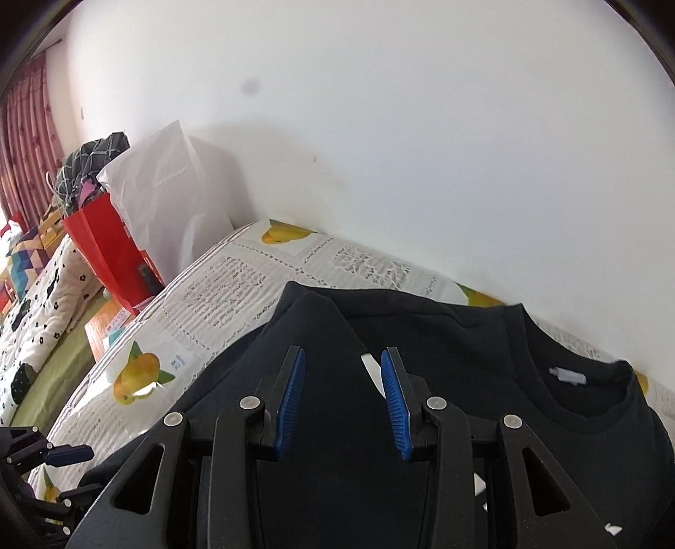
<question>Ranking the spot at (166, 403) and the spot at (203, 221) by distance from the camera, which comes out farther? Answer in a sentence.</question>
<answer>Of the spot at (166, 403) and the spot at (203, 221), the one sitting further away is the spot at (203, 221).</answer>
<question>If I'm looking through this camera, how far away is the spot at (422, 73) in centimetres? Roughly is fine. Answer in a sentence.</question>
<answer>The image puts the spot at (422, 73) at a depth of 14cm.</answer>
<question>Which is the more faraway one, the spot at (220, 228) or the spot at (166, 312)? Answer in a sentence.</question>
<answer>Of the spot at (220, 228) and the spot at (166, 312), the one with the larger depth is the spot at (220, 228).</answer>
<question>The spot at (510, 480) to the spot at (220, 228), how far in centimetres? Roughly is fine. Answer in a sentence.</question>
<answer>In the real scene, the spot at (510, 480) and the spot at (220, 228) are separated by 41cm, point to point.</answer>
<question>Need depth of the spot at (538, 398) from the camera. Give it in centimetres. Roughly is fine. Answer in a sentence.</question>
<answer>From the viewpoint of this photo, the spot at (538, 398) is 15cm away.</answer>
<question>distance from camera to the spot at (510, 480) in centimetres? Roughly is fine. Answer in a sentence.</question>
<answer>The distance from the camera to the spot at (510, 480) is 4cm.</answer>
